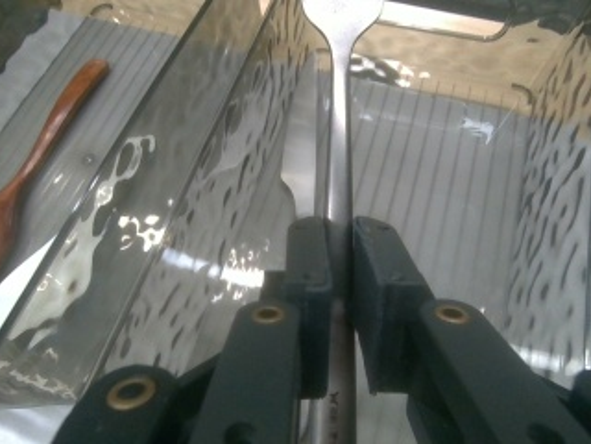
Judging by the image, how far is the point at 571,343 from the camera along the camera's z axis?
13.8 centimetres

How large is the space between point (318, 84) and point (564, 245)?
17.3 centimetres

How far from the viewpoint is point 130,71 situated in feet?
0.938

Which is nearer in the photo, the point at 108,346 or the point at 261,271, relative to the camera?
the point at 108,346

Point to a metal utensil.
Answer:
(337, 111)

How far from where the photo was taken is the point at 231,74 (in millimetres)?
246

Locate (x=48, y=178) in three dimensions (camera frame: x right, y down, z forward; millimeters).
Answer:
(-158, -28, 258)

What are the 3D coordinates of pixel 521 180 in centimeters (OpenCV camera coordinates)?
(13.1, -2.4, 22.9)

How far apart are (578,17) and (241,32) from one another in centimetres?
18.3

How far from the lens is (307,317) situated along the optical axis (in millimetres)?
73

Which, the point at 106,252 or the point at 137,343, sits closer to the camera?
the point at 137,343

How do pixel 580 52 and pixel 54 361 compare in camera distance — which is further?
pixel 580 52

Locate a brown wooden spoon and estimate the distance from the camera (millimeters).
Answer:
(4, 213), 239 millimeters

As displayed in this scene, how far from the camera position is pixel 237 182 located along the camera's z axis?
21.2 cm

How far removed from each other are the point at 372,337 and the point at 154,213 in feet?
0.542

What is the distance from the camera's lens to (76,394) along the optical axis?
19.9cm

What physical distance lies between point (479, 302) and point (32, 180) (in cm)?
27.4

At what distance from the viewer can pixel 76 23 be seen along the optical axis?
1.002 ft

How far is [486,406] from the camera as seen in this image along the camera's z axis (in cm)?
4.9
